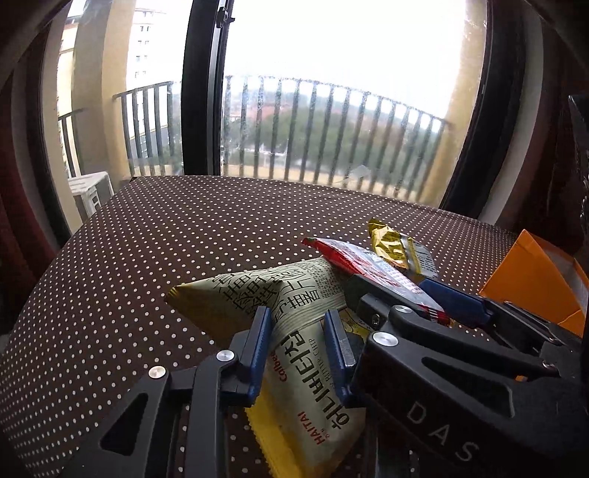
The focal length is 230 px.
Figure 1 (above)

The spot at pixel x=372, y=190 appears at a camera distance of 640 mm.
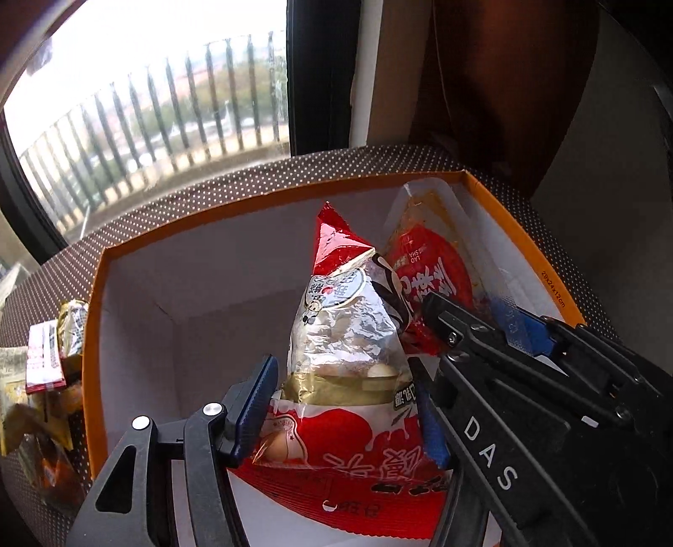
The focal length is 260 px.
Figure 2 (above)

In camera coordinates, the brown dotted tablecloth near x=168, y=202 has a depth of 323 mm.
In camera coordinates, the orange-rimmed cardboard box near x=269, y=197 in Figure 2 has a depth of 148 mm.
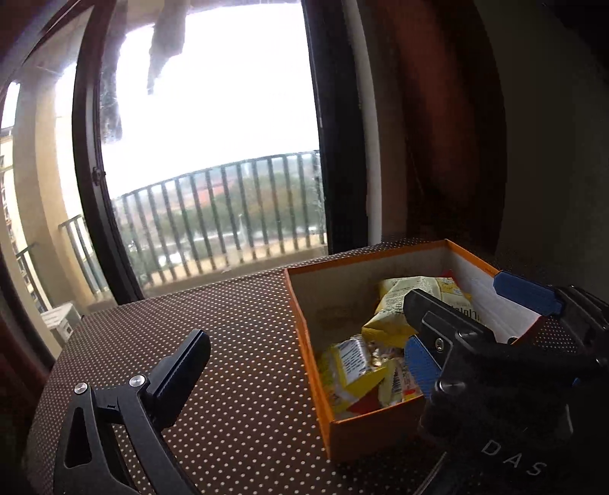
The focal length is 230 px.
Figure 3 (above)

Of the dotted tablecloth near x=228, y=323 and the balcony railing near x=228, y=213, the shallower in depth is the dotted tablecloth.
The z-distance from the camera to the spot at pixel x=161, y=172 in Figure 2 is 450 mm.
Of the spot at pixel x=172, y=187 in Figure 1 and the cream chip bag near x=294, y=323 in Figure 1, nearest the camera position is the cream chip bag near x=294, y=323 in Figure 1.
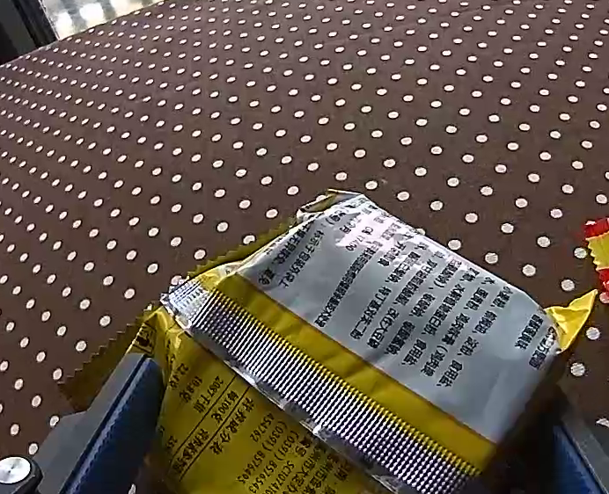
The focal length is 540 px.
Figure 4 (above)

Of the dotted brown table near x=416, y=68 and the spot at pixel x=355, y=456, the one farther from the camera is the dotted brown table near x=416, y=68.
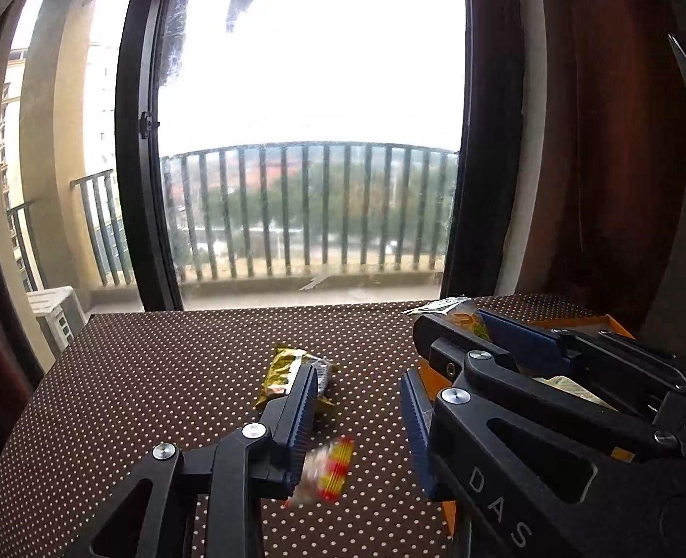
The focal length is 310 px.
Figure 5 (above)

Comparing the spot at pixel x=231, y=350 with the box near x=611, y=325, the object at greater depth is the spot at pixel x=231, y=350.
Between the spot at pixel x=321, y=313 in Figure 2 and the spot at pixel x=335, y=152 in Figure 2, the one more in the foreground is the spot at pixel x=321, y=313 in Figure 2.
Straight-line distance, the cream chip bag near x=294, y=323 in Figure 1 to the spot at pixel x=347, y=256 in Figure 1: 62 mm.
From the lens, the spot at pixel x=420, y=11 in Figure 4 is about 240 mm away.
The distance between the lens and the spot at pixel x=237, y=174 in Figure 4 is 192 mm.
